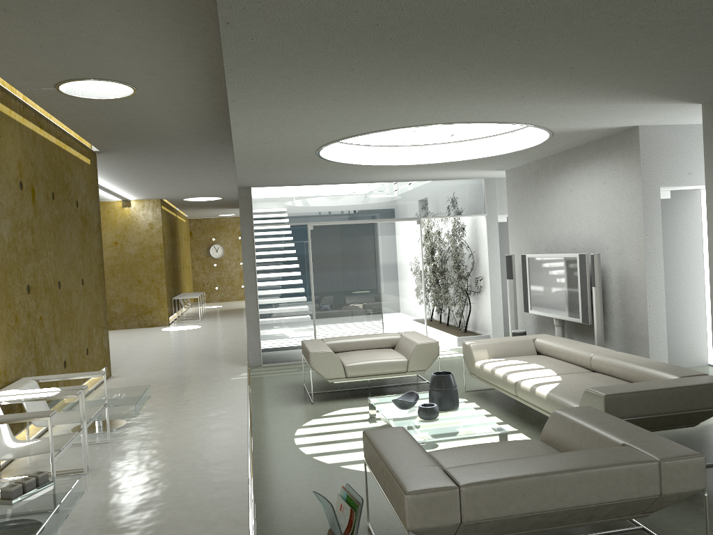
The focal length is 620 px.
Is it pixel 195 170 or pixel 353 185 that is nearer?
pixel 353 185

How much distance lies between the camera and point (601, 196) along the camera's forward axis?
6731 millimetres

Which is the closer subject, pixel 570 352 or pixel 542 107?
pixel 542 107

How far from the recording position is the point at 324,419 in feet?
19.9

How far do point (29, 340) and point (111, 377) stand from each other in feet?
10.8

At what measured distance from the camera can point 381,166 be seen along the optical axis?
7920 millimetres

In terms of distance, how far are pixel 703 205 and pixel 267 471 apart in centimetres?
506

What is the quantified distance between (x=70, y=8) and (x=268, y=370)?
19.2 feet

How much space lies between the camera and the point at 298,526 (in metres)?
3.72

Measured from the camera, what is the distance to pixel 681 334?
6329 millimetres

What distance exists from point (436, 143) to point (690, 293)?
3.35 m

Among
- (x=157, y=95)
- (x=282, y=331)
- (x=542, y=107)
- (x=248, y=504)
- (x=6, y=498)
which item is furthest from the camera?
(x=282, y=331)

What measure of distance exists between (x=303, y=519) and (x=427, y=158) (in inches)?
201

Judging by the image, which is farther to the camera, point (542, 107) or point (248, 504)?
point (542, 107)

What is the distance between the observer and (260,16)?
2758mm

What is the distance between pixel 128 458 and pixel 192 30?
137 inches

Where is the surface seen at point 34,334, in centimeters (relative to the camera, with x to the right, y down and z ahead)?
(-315, 66, 604)

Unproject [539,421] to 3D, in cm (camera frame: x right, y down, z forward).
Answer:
(165, 139, 558)

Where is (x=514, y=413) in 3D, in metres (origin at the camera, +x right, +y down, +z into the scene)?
(1.51, 1.40, 5.91)

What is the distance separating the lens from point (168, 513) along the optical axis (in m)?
4.01

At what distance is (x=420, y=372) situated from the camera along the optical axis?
6942 mm

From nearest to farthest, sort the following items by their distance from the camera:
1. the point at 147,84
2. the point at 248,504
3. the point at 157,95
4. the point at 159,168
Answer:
the point at 248,504 < the point at 147,84 < the point at 157,95 < the point at 159,168

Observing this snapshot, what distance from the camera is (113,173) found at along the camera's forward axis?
11.1m
